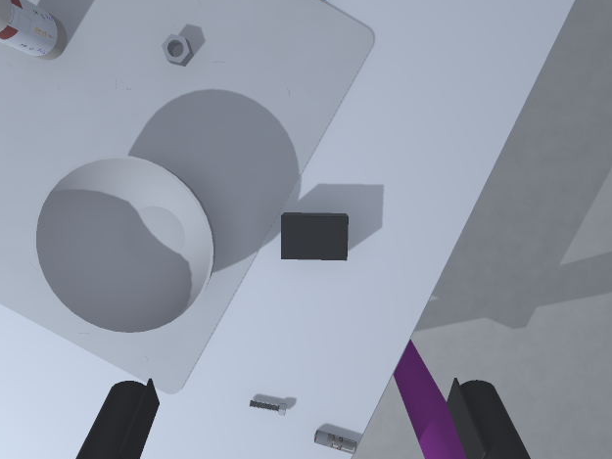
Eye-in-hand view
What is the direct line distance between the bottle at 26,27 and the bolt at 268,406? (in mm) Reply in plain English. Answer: approx 464 mm
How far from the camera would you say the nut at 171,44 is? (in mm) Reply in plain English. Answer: The nut at 171,44 sits about 385 mm away.
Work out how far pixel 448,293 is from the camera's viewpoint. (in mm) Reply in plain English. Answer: The camera is 1292 mm from pixel 448,293.
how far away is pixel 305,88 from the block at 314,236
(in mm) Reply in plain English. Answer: Close to 158 mm.
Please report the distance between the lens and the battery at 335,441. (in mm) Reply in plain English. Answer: About 439 mm from the camera.
